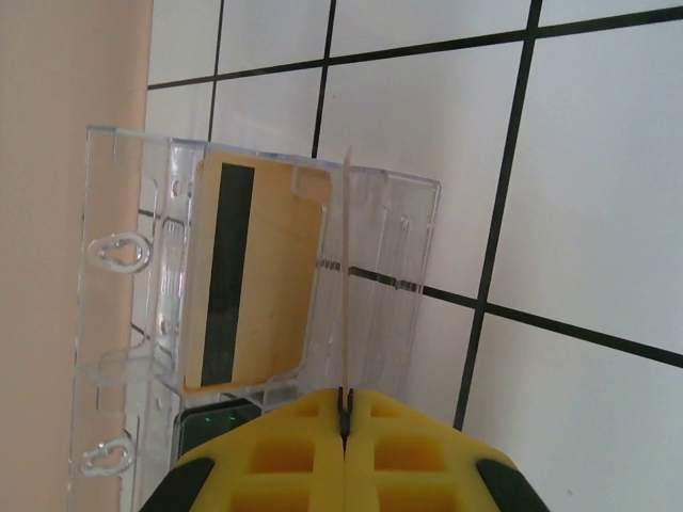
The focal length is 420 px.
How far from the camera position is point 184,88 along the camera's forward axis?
0.30 metres

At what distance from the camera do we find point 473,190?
0.535ft

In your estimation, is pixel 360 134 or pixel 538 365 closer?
pixel 538 365

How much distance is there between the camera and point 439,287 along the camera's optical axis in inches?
6.83

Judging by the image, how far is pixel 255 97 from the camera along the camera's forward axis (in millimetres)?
248

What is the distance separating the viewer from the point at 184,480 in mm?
59

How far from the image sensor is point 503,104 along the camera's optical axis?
155mm

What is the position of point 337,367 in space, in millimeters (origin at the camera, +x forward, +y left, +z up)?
(204, 1, -53)

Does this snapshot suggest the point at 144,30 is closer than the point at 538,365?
No

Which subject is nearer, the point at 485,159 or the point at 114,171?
the point at 485,159

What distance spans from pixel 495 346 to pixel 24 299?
357 millimetres

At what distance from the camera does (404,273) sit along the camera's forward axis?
0.602ft

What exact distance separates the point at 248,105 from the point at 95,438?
1.078 feet

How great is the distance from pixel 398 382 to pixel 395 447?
11.9 centimetres

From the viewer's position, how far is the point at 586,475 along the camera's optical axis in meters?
0.14

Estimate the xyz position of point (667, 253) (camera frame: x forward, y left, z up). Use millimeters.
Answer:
(124, -98, 2)

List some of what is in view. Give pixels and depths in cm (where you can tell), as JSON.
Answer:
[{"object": "striped card", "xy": [257, 277], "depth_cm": 16.3}, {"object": "clear box", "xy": [411, 228]}]

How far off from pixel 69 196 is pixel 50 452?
227 millimetres
